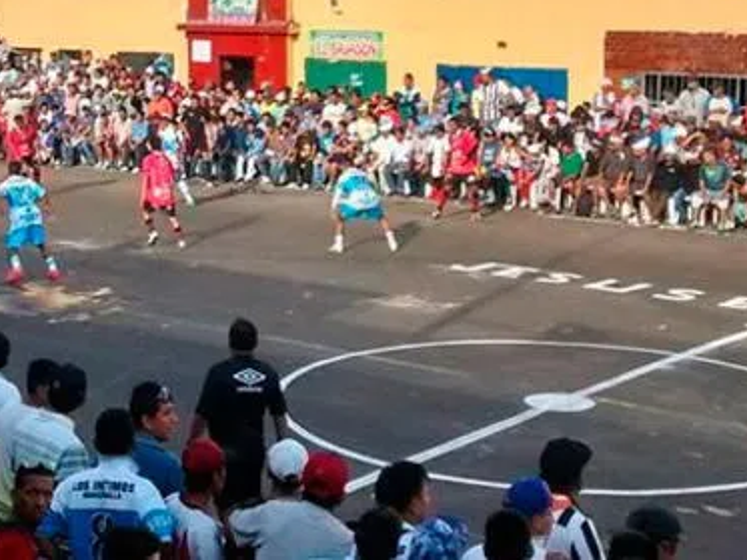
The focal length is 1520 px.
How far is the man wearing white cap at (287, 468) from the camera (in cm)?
643.0
